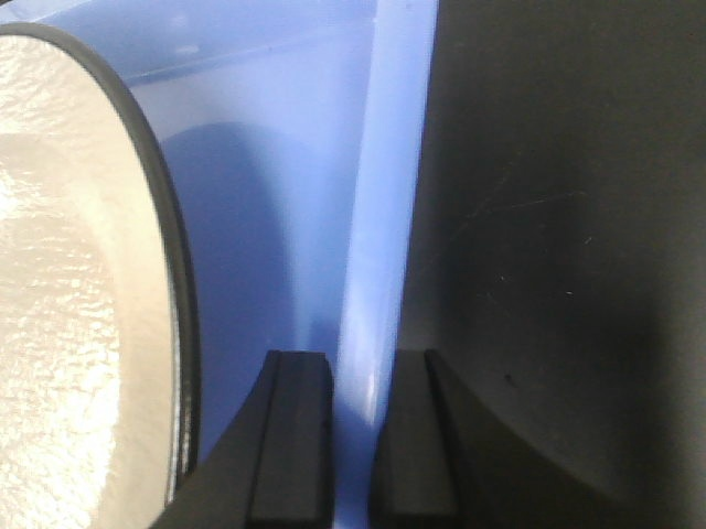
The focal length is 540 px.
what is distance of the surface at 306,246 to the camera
About 17.7cm
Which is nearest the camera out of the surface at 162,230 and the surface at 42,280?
The surface at 162,230
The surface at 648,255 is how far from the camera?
About 29.0cm
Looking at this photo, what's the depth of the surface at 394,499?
About 6.9cm
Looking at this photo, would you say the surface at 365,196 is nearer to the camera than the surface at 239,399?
Yep
